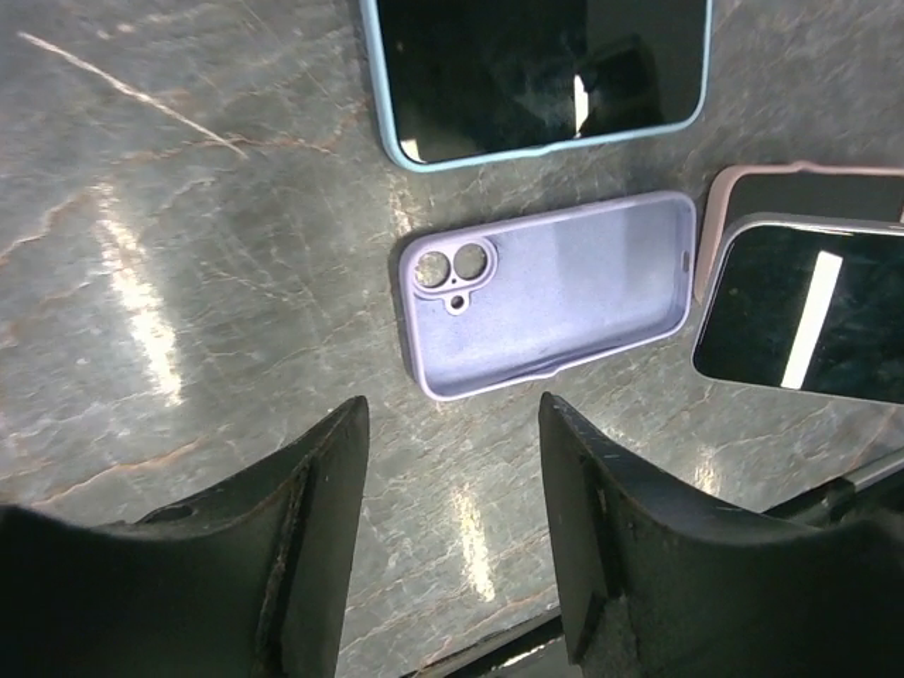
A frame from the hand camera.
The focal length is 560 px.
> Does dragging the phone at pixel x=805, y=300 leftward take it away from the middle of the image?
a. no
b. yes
a
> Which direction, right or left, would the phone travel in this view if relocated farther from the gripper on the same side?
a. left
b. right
b
